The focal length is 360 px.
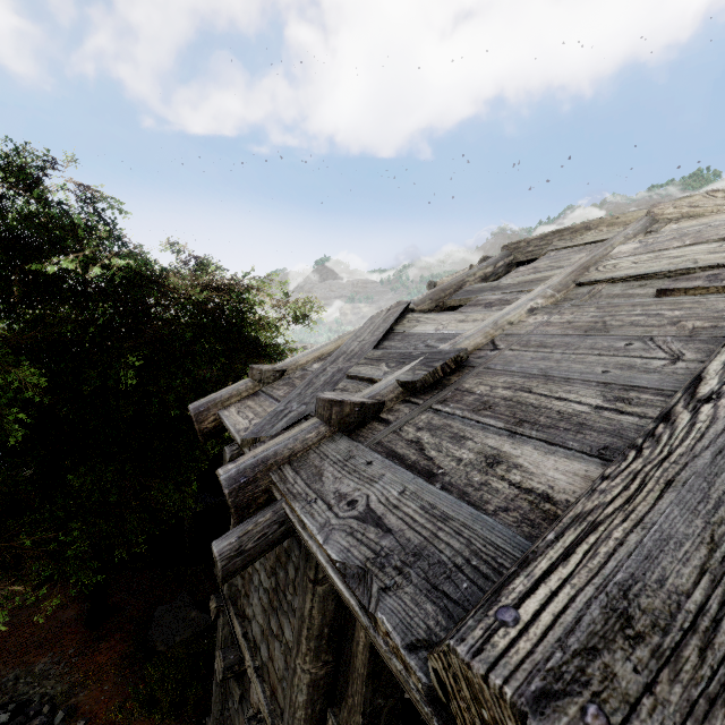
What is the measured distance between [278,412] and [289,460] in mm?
934

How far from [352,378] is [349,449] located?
140 centimetres

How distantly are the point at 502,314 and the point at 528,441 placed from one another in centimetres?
204

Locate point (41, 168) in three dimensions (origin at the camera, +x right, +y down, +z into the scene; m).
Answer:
(-6.98, -4.22, 7.88)

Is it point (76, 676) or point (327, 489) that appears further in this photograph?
point (76, 676)

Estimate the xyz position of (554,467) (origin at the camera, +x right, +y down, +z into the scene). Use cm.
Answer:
(89, 48, 168)

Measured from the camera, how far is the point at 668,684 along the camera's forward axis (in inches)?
27.9

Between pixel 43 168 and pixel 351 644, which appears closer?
pixel 351 644

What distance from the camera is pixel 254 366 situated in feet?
16.4

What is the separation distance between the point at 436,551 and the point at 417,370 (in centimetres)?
174

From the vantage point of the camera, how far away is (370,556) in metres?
1.53

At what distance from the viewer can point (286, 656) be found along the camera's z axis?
3.53m

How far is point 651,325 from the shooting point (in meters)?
2.51

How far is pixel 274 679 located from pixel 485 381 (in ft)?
12.3

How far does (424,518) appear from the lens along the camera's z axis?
1.63 metres

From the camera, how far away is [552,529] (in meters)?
1.04

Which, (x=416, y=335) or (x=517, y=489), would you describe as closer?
(x=517, y=489)

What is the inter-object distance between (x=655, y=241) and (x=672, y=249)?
0.53 m

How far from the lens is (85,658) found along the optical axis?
1047 centimetres

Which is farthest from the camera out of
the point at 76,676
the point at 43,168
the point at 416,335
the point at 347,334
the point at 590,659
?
the point at 76,676

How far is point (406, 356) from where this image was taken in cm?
362

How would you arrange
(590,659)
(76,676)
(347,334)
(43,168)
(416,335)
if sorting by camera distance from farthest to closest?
(76,676), (43,168), (347,334), (416,335), (590,659)

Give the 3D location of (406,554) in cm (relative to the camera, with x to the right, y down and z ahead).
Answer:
(18, 79, 148)
